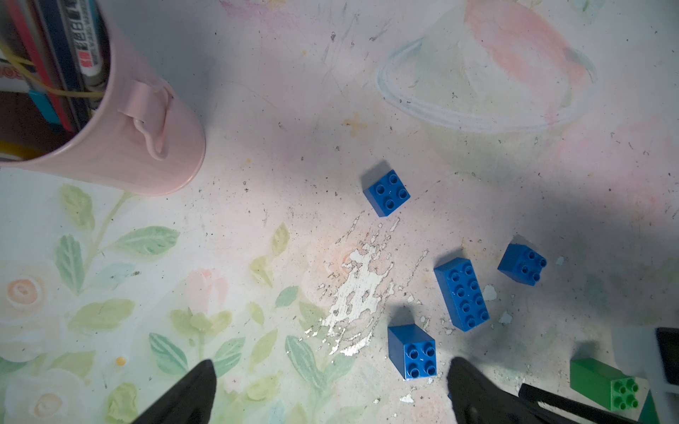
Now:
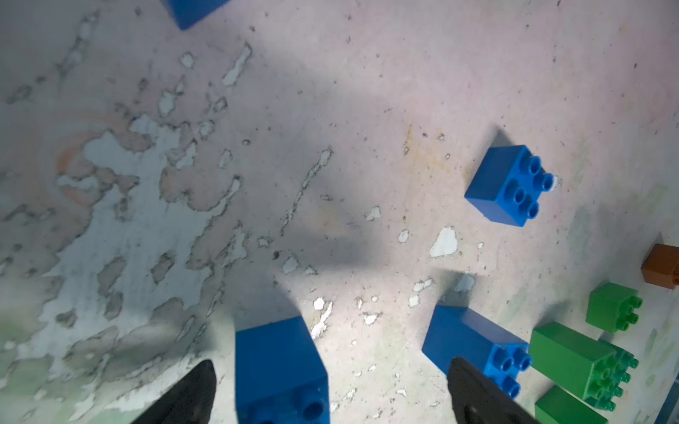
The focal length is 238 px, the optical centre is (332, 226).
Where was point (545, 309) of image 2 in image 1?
[578, 347]
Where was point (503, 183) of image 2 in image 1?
[515, 263]
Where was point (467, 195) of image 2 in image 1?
[499, 268]
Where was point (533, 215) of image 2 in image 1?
[536, 280]
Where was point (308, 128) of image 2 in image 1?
[419, 242]
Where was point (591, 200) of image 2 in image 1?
[599, 270]
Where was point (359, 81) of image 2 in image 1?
[439, 223]
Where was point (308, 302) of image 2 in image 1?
[418, 317]
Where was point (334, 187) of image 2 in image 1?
[429, 265]
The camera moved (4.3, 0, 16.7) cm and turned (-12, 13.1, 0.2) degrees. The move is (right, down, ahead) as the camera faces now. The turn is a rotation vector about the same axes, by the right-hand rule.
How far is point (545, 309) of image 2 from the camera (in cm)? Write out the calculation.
In image 1: (578, 347)
Lens distortion: small, but non-square pixels can throw off triangulation
Depth by eye ~ 20.0 cm
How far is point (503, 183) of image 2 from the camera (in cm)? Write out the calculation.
In image 1: (515, 263)
Lens distortion: small
Without the rotation = (515, 263) rotated by (12, -13.1, -0.2) degrees = (439, 211)
Disparity in x = 439 - 503 = -64 px
Pixels from centre = 439 - 332 = 107 px
Depth = (focal length * move right - pixels from centre * move ahead) / disparity = (238 * 4.3 - 107 * 16.7) / (-64) = (1023.4 - 1786.9) / (-64) = -763.5 / (-64) = 11.9 cm
